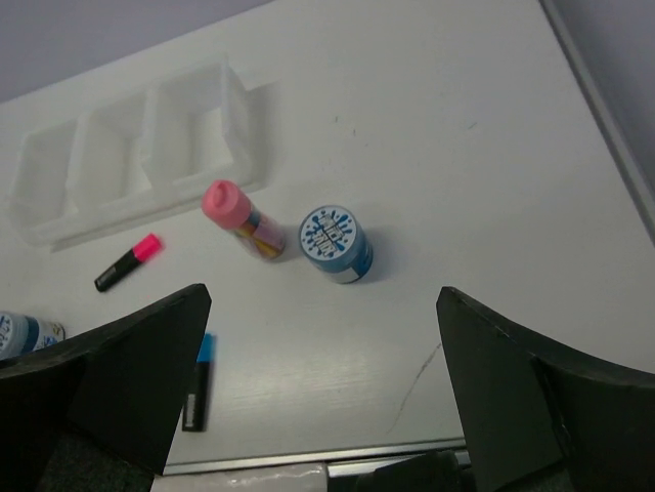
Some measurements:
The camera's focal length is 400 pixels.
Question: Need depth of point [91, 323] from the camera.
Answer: 53.5 cm

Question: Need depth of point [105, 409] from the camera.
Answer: 8.5 cm

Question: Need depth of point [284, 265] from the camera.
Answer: 48.1 cm

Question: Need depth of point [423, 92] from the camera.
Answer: 51.6 cm

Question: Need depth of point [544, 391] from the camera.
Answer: 7.2 cm

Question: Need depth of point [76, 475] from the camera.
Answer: 7.8 cm

